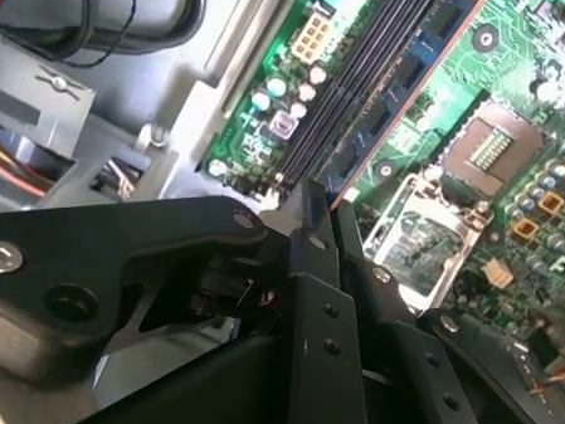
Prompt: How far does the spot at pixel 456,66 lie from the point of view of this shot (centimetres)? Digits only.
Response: 22.7

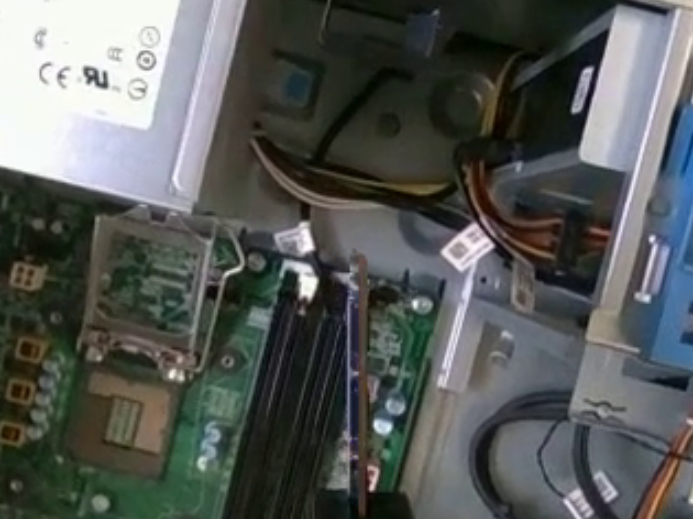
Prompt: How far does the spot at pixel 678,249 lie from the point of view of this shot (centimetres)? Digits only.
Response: 22.0

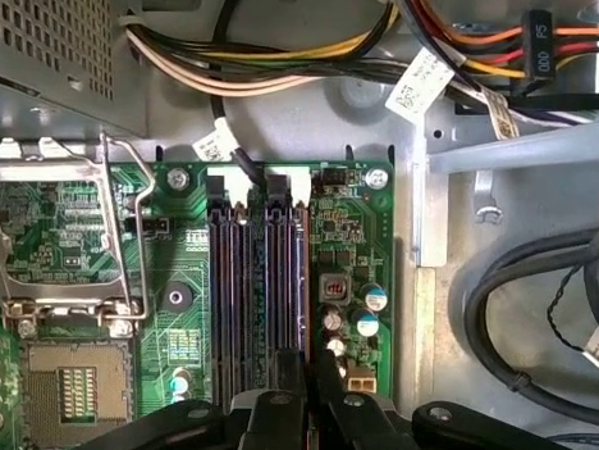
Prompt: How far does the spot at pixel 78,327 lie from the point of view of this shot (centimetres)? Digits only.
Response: 18.3

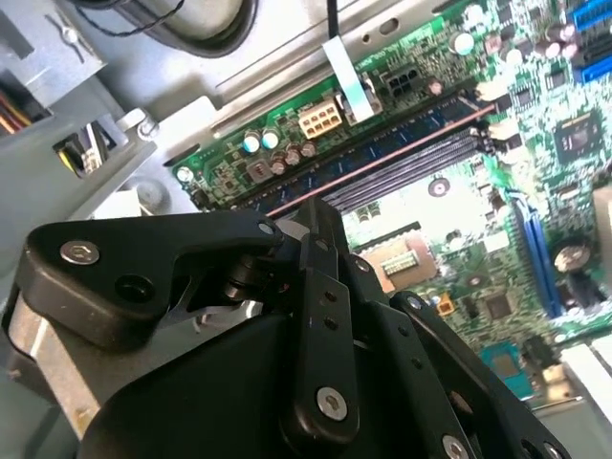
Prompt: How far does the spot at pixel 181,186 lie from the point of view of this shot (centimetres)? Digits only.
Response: 22.1

